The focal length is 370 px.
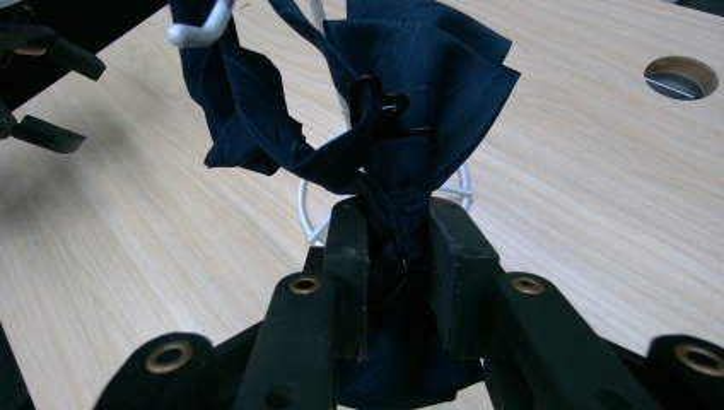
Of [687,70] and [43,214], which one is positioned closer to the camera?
[687,70]

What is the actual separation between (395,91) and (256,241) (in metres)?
0.230

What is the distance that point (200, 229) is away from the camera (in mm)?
311

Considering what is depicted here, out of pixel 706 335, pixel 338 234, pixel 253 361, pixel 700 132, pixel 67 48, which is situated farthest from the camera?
pixel 67 48

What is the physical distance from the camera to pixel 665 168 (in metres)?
0.262

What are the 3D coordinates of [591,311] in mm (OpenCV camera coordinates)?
(142, 66, 228)

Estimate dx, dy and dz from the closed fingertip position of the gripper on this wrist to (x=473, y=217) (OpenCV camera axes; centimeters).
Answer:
(7.3, 0.3, 15.8)

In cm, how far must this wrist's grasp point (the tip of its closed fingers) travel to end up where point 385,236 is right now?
1.9

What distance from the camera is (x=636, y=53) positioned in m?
0.313

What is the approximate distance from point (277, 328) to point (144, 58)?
501mm

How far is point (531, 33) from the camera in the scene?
346 millimetres

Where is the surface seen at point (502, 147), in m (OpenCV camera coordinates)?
(0.112, -0.045, 0.294)

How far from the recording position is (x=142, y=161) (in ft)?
1.191

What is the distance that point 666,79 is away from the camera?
305mm

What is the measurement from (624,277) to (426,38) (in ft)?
0.741

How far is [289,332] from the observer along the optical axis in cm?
5.8

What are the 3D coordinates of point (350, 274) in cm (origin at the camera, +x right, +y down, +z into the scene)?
(-0.2, 1.4, 7.5)

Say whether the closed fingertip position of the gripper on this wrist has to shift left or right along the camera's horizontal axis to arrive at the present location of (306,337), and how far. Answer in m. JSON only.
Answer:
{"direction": "left", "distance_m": 0.017}

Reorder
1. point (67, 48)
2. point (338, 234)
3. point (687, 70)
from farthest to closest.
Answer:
1. point (67, 48)
2. point (687, 70)
3. point (338, 234)

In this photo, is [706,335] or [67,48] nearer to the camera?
[706,335]

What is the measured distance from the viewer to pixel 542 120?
30.0cm

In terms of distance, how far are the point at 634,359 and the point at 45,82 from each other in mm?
628

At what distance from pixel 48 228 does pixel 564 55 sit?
19.51 inches

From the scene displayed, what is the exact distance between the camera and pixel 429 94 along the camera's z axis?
3.56 inches

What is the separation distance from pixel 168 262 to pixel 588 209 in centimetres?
32.2

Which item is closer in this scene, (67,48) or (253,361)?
(253,361)

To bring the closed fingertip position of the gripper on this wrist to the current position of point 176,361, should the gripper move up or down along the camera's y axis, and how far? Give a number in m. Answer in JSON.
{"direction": "down", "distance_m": 0.018}
